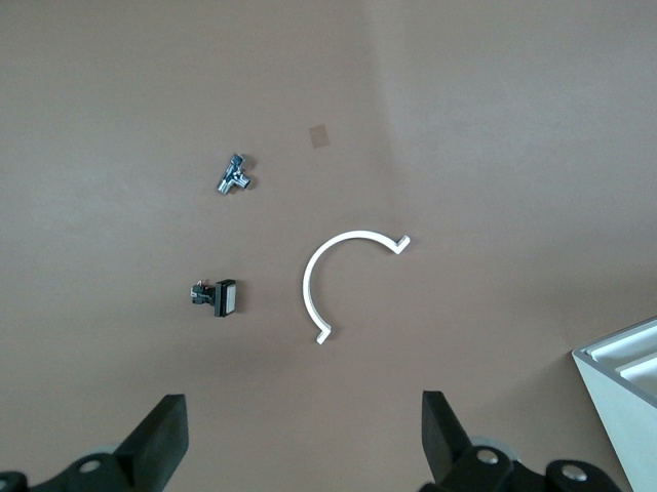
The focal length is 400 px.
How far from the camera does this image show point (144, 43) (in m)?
0.558

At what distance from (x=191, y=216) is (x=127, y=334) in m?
0.210

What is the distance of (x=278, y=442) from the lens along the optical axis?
61.4cm

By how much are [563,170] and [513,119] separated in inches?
3.94

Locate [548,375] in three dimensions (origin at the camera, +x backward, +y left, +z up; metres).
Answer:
(-0.584, -0.321, -0.185)

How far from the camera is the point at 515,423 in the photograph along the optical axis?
0.594 metres

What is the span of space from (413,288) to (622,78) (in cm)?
40.2

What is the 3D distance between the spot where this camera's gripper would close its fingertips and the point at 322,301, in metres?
0.423

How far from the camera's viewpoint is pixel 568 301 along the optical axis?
1.873ft

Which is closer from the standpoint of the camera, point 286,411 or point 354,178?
point 354,178

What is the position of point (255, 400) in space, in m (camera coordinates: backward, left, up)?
(-0.609, 0.118, -0.230)

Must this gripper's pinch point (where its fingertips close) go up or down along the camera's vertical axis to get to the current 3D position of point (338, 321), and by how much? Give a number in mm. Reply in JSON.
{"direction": "down", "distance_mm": 43}

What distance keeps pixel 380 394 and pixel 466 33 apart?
52.8 cm

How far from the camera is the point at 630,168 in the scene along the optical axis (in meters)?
0.547

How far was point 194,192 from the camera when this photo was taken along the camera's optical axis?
22.76 inches

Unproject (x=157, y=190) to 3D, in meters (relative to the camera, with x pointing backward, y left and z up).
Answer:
(-0.580, 0.255, 0.089)

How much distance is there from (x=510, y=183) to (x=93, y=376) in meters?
0.691

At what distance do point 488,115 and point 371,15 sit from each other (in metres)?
0.211

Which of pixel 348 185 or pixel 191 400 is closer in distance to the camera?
pixel 348 185

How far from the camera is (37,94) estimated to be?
0.573m

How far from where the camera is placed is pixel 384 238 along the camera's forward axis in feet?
1.842

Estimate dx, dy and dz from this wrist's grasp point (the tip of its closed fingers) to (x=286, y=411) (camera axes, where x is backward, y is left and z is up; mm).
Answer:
(-444, 58, -185)

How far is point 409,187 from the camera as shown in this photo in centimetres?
56.4

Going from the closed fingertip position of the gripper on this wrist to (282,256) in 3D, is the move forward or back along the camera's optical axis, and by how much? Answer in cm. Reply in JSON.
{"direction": "forward", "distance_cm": 41.9}
